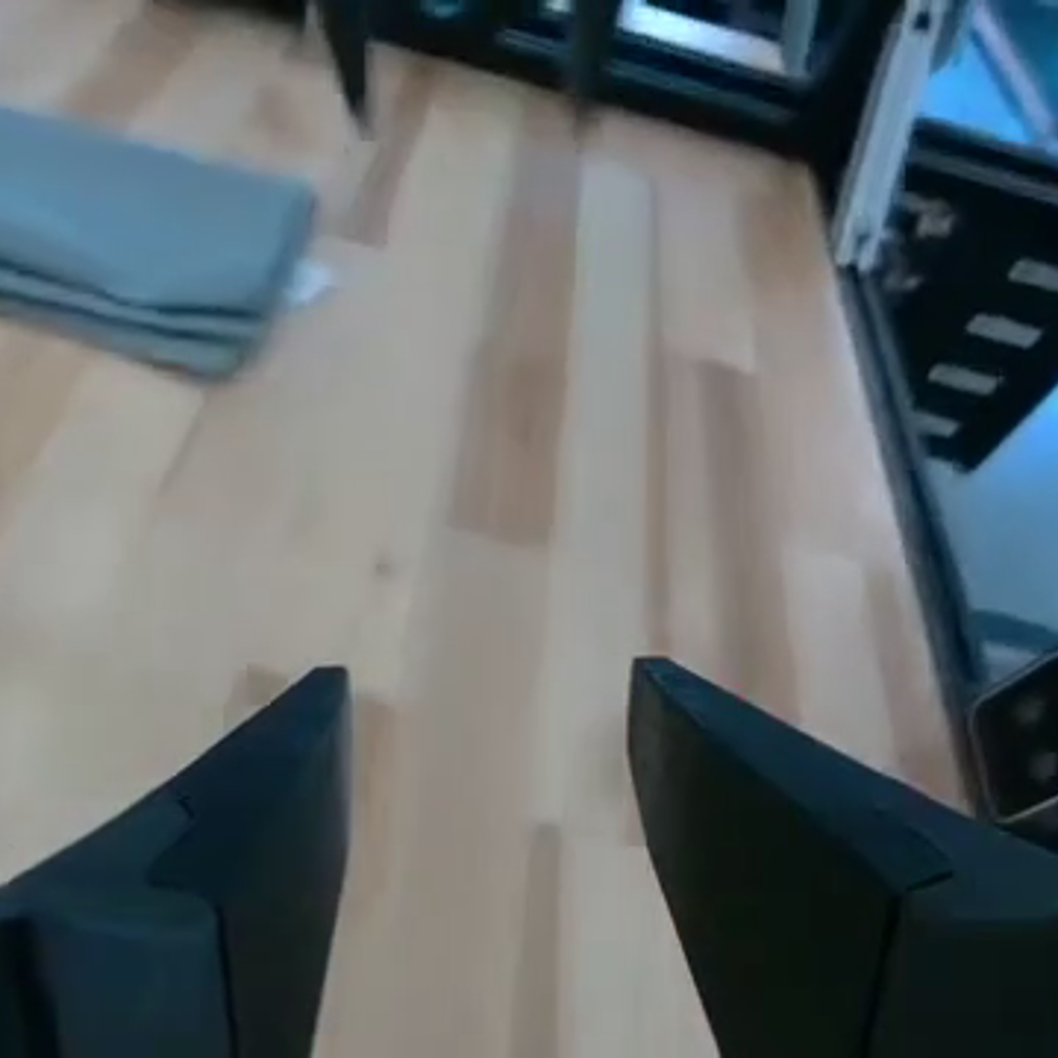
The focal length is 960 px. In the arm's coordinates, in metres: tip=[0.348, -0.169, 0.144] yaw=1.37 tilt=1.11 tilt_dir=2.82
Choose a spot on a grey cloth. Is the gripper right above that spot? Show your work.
Grey cloth: pixel (116, 239)
Where the gripper would land: (285, 1051)
Gap right in the picture ≈ -0.094 m
Gap up in the picture ≈ 0.277 m
Picture right, in the arm's axes = (cos(yaw), sin(yaw)) = (cos(1.37), sin(1.37)) = (0.199, 0.980)
Picture up, in the arm's axes = (-sin(yaw), cos(yaw)) = (-0.980, 0.199)
Move = gap right × picture right + gap up × picture up = -0.094 × (0.199, 0.980) + 0.277 × (-0.980, 0.199) = (-0.290, -0.037) m
Goal = tip + move = (0.348, -0.169) + (-0.290, -0.037) = (0.058, -0.206) m
Length of the move = √((-0.290)² + (-0.037)²) = 0.292 m
Lined up (within 0.02 m)? 0.292 ≥ 0.02, so no
